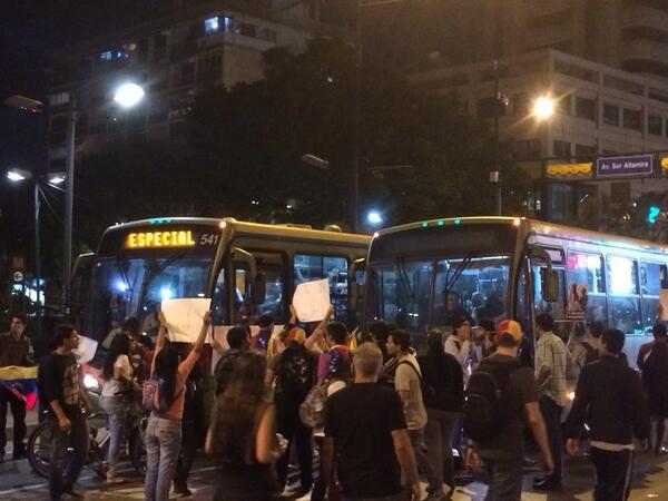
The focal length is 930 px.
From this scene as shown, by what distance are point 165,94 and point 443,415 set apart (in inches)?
2597

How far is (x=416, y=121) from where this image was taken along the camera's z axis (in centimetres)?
3319

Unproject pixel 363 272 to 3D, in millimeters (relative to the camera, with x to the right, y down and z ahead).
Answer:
(511, 376, 16047)

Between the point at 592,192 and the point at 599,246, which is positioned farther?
the point at 592,192

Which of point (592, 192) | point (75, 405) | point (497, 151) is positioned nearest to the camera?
point (75, 405)

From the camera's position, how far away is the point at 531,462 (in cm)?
1170

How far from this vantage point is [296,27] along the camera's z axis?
7250 cm

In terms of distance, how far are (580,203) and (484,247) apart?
4296 cm

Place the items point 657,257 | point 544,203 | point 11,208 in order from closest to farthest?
point 657,257
point 544,203
point 11,208

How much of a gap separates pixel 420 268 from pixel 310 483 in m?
4.01

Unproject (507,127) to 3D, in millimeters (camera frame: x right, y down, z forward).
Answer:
(12441, -8841, 66562)

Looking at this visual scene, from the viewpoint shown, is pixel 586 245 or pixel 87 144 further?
pixel 87 144

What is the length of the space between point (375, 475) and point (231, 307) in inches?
306

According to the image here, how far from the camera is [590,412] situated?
24.3 feet

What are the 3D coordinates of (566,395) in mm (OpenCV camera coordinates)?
(2667, 1669, 10641)

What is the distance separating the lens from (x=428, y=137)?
33.2m

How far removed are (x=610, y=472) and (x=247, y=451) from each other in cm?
347

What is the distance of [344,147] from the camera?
31922mm

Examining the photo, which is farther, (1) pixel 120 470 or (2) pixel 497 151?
(2) pixel 497 151

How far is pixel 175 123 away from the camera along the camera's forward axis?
68875mm

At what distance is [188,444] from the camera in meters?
9.71

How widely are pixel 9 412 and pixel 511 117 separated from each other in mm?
55110

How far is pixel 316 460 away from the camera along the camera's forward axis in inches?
493
